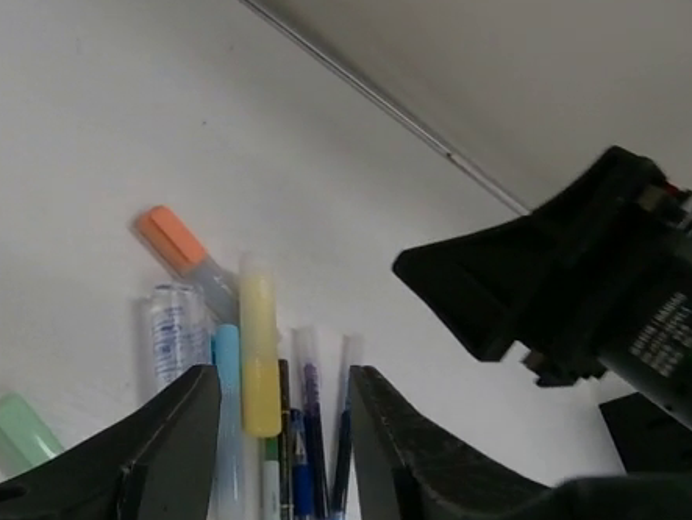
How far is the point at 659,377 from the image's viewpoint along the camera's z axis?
244 millimetres

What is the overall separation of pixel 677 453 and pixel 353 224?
348mm

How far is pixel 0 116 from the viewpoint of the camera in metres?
0.36

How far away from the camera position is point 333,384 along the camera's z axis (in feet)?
1.36

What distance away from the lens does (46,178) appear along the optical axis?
1.179 ft

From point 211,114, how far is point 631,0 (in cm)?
35.8

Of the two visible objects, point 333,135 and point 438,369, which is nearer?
point 438,369

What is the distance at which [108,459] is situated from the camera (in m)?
0.08

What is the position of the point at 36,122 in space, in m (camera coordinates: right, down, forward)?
(-0.192, -0.085, 0.374)

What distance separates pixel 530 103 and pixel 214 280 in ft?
1.29

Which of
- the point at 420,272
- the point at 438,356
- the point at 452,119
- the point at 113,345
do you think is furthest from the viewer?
the point at 452,119

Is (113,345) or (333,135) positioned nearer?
(113,345)

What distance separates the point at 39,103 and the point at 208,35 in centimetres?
17.5

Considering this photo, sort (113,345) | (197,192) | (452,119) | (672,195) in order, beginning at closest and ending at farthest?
(672,195) < (113,345) < (197,192) < (452,119)

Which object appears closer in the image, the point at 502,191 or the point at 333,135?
the point at 333,135

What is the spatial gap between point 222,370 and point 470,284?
15.7 centimetres

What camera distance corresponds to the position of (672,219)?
23.9 centimetres

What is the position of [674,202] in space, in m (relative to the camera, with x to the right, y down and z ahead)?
(0.123, -0.021, 0.240)

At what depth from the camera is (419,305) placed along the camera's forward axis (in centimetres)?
50.8

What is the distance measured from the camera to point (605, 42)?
1.851 feet

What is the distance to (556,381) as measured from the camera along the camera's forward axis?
0.27 m

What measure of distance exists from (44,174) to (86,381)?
13.2 centimetres

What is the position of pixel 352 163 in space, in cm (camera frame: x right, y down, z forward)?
(0.5, -8.3, 54.4)
